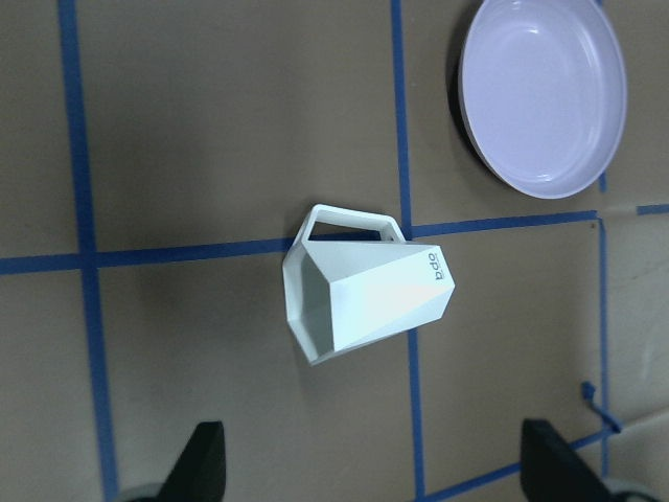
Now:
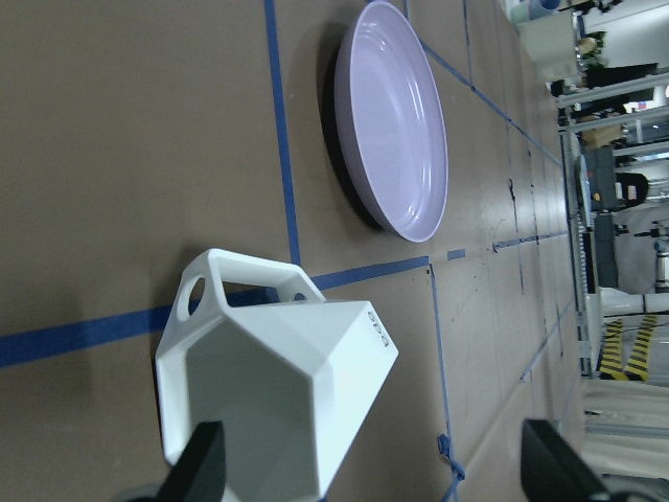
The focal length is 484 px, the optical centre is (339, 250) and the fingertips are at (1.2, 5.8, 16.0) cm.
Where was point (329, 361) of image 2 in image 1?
[354, 277]
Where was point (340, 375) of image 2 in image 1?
[365, 287]
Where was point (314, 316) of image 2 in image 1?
[367, 250]
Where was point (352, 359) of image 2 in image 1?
[384, 280]
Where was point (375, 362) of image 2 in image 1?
[421, 287]
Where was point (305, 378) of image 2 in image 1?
[327, 283]
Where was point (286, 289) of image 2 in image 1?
[384, 232]
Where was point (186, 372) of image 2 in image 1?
[301, 276]
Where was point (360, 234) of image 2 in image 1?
[487, 191]
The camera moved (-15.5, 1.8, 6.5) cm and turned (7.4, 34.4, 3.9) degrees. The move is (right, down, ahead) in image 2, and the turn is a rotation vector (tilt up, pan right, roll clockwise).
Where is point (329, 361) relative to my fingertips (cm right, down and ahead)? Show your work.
In image 1: (354, 277)
Lens distortion: small
With the camera's turn undone = (354, 277) rotated by (-7.4, -34.4, -3.9) degrees = (31, 364)
Parallax in x = 31 - 329 = -298 px
Pixels from centre = 31 - 339 = -308 px
Depth = (focal length * move right - pixels from centre * move ahead) / parallax = (484 * (-15.5) - (-308) * 6.5) / (-298) = (-7502 - (-2002)) / (-298) = -5500 / (-298) = 18.5 cm
Right of the camera = (x - centre x) * depth / focal length = (329 - 339) * 18.5 / 484 = -0.4 cm
Down from the camera = (y - centre y) * depth / focal length = (361 - 250) * 18.5 / 484 = 4.2 cm
Offset = (right, down, depth) - fingertips = (-0.4, 4.2, 18.5) - (1.2, 5.8, 16.0) = (-1.6, -1.6, 2.5) cm
Between the fingers? no
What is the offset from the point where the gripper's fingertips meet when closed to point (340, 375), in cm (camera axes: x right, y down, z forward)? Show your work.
In image 1: (365, 287)
Lens distortion: small
With the camera's turn undone = (365, 287) rotated by (-7.4, -34.4, -3.9) degrees = (47, 374)
Parallax in x = 47 - 340 = -293 px
Pixels from centre = 47 - 339 = -292 px
Depth = (focal length * move right - pixels from centre * move ahead) / parallax = (484 * (-15.5) - (-292) * 6.5) / (-293) = (-7502 - (-1898)) / (-293) = -5604 / (-293) = 19.1 cm
Right of the camera = (x - centre x) * depth / focal length = (340 - 339) * 19.1 / 484 = 0.0 cm
Down from the camera = (y - centre y) * depth / focal length = (375 - 250) * 19.1 / 484 = 4.9 cm
Offset = (right, down, depth) - fingertips = (0.0, 4.9, 19.1) - (1.2, 5.8, 16.0) = (-1.2, -0.9, 3.1) cm
Between the fingers? no
